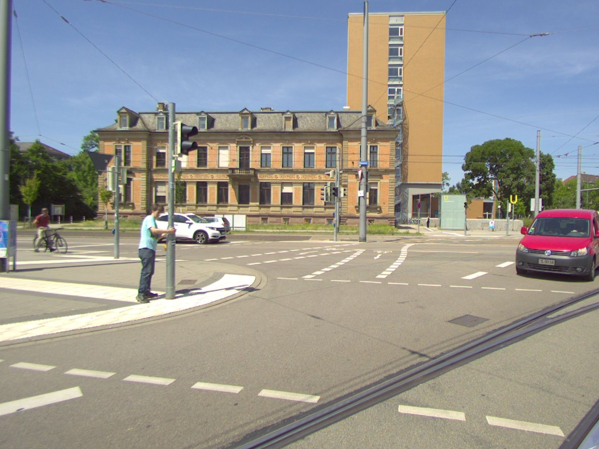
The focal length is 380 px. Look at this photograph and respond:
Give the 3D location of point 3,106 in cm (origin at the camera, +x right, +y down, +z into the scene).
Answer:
(-735, -284, 976)

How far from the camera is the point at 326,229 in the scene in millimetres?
37974

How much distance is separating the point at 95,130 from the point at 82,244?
31.9 meters

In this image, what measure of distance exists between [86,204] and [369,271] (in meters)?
58.7

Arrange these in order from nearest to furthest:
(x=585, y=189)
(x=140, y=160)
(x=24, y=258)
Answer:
(x=24, y=258), (x=140, y=160), (x=585, y=189)

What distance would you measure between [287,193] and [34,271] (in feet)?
137

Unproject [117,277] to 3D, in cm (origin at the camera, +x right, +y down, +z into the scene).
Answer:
(-434, 122, 927)

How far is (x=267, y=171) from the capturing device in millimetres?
44769

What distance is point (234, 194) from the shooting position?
4542 centimetres

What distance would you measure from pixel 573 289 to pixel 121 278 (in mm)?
10100

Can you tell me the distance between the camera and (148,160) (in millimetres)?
46695

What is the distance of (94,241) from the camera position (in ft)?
70.6

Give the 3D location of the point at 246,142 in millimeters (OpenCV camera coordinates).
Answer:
(-6200, -9422, 45126)

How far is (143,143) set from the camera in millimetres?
45984

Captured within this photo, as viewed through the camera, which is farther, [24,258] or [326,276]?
[24,258]

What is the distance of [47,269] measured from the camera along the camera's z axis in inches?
404

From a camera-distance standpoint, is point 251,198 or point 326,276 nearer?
point 326,276

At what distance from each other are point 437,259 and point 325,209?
31441 millimetres

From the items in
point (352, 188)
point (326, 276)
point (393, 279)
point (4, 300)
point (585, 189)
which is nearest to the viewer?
point (4, 300)

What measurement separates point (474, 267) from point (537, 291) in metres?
3.50

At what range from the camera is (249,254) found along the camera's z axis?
15.4m

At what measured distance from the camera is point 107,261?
40.6 ft

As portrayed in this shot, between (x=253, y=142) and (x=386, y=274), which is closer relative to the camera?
(x=386, y=274)
